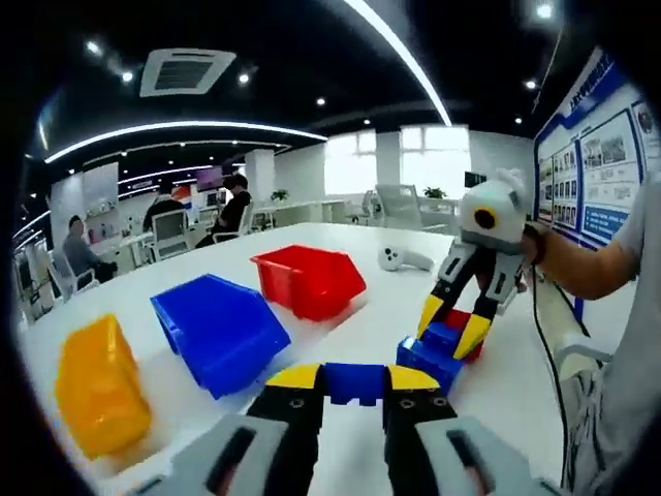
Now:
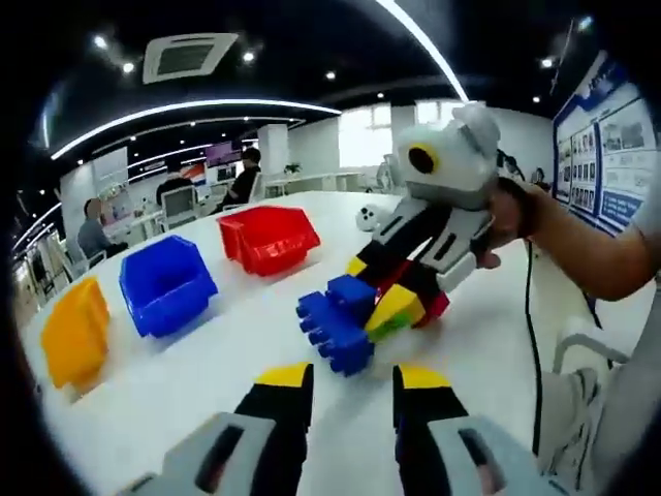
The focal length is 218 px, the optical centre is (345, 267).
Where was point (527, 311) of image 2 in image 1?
[538, 332]
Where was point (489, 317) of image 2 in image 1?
[513, 341]
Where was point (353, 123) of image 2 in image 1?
[339, 149]
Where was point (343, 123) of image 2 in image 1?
[329, 149]
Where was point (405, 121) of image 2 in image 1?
[390, 147]
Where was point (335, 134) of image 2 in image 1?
[321, 161]
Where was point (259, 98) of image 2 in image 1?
[249, 122]
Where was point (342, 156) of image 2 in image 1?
[327, 183]
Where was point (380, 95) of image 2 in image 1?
[366, 122]
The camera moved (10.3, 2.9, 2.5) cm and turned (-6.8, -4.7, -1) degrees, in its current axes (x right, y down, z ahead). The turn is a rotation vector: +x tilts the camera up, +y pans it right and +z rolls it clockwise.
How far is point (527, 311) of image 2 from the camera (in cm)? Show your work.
Same point in image 1: (538, 332)
Lens distortion: too large to triangulate
Depth ≈ 18.7 cm
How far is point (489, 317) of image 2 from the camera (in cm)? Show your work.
Same point in image 1: (513, 341)
Lens distortion: too large to triangulate
Depth ≈ 19.8 cm
